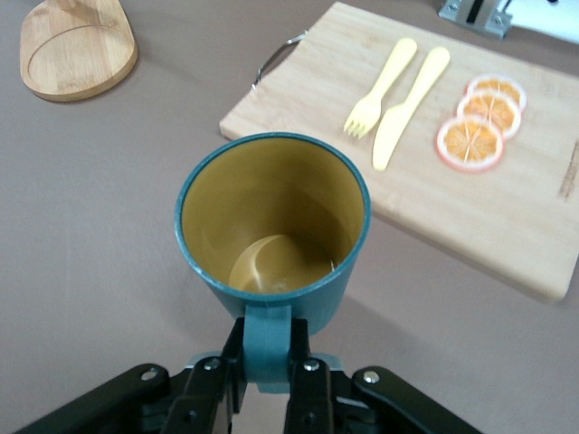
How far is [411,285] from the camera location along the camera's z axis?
0.926 feet

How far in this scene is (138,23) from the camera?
464mm

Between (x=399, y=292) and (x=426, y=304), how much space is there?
22 millimetres

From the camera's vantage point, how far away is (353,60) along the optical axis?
384 millimetres

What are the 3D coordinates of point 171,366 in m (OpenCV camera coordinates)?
(-0.091, 0.110, 0.262)

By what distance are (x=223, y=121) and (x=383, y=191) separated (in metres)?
0.172

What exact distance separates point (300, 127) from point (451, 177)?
0.483ft

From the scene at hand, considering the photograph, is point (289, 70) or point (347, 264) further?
point (289, 70)

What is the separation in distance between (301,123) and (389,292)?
180 mm

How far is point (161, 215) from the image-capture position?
0.324m

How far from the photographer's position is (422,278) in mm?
284

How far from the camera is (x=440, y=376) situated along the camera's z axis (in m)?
0.250

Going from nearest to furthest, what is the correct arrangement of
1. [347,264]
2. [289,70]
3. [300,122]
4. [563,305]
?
1. [347,264]
2. [563,305]
3. [300,122]
4. [289,70]

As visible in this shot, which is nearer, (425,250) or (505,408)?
(505,408)

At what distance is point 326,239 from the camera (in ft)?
0.671

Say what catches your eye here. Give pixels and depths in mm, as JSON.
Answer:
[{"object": "cup", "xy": [272, 226], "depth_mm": 208}]

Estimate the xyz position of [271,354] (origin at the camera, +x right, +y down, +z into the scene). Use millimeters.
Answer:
(-7, 47, 124)

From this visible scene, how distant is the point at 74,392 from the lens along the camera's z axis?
0.257 m
